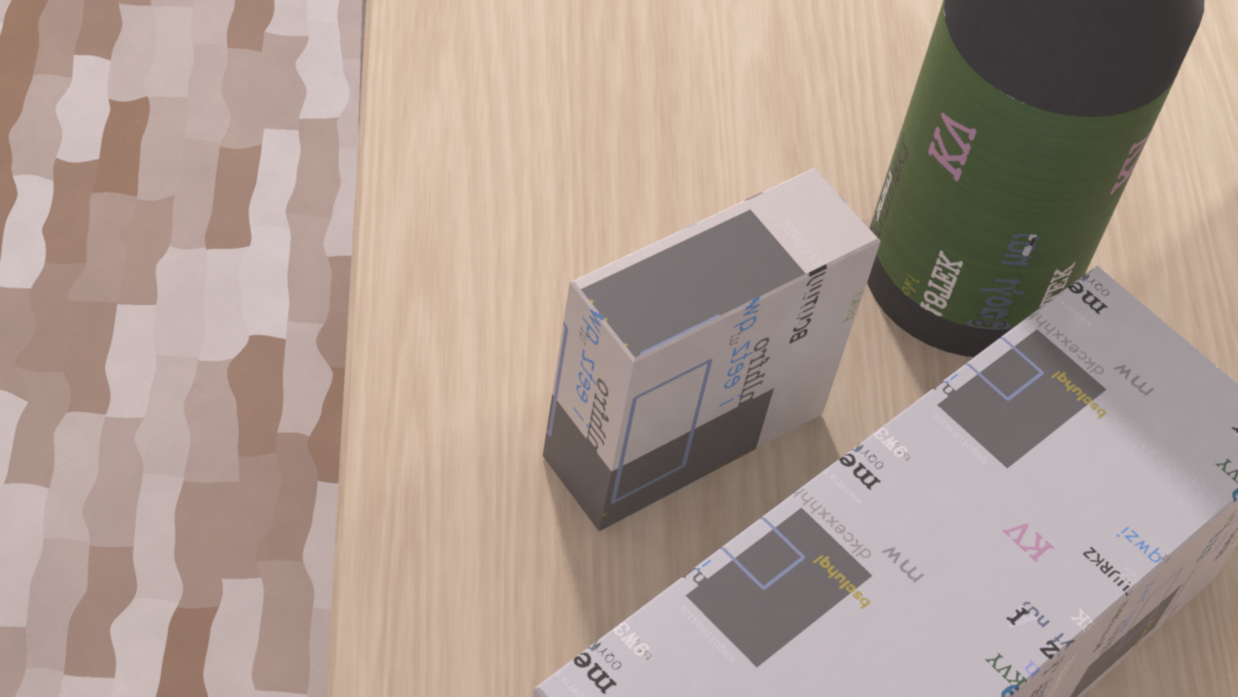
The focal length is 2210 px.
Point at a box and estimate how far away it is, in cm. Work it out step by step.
Position in the image: (704, 346)
Edge pixels: (547, 426), (875, 253)
Size in pixels = √((875 - 547)² + (426 - 253)²) = 371 px
Real size ≈ 10.4 cm
Depth = focal length × real size / size in pixels = 2210 × 10.4 / 371 = 62.0 cm
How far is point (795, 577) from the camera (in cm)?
54.2
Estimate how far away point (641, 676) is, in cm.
52.1
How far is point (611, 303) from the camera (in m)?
0.57
